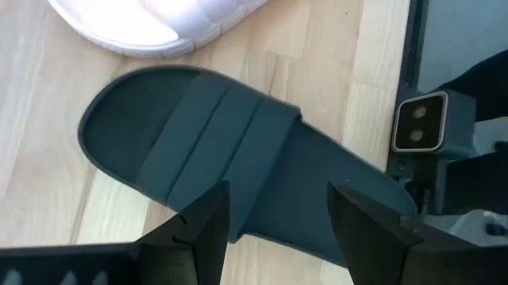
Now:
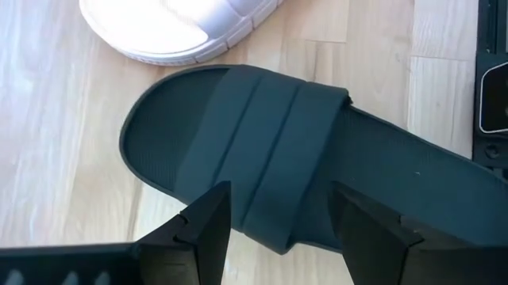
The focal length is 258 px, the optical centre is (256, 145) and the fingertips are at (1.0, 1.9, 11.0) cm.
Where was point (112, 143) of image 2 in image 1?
[65, 127]
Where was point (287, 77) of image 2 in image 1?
[251, 91]
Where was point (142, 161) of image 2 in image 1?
[103, 152]
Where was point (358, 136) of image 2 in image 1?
[302, 143]
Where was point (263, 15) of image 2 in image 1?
[231, 24]
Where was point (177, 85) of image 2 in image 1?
[144, 81]
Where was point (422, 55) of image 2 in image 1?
[360, 80]
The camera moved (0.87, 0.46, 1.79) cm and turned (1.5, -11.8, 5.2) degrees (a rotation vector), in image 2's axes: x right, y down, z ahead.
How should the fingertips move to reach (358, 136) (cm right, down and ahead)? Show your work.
Same point in image 1: (302, 143)
Lens distortion: small
With the camera's turn undone = (302, 143) rotated by (-1.5, 11.8, -5.2) degrees = (360, 143)
Shift in y = 143 - 136 = 7 px, too small to triangulate
Depth: about 16.8 cm
Right of the camera = (x - centre x) * depth / focal length = (358 - 256) * 16.8 / 258 = 6.6 cm
Down from the camera = (y - centre y) * depth / focal length = (136 - 145) * 16.8 / 258 = -0.6 cm
From the fingertips = (right, down, depth) - fingertips = (6.6, -0.6, 16.8) - (1.0, 1.9, 11.0) = (5.6, -2.5, 5.8) cm
Is that point where the fingertips would close? no
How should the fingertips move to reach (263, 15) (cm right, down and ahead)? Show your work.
Same point in image 1: (231, 24)
Lens distortion: small
With the camera's turn undone = (231, 24) rotated by (-1.5, 11.8, -5.2) degrees = (274, 33)
Shift in y = 33 - 15 = 18 px
Pixels from centre = 33 - 145 = -112 px
Depth = (focal length * move down - pixels from centre * move ahead) / shift = (258 * 0.46 - (-112) * 1.79) / 18 = (118.68 - (-200.48)) / 18 = 319.16 / 18 = 17.7 cm
Right of the camera = (x - centre x) * depth / focal length = (263 - 256) * 17.7 / 258 = 0.5 cm
Down from the camera = (y - centre y) * depth / focal length = (15 - 145) * 17.7 / 258 = -8.9 cm
From the fingertips = (right, down, depth) - fingertips = (0.5, -8.9, 17.7) - (1.0, 1.9, 11.0) = (-0.5, -10.8, 6.7) cm
Is that point where the fingertips would close? no
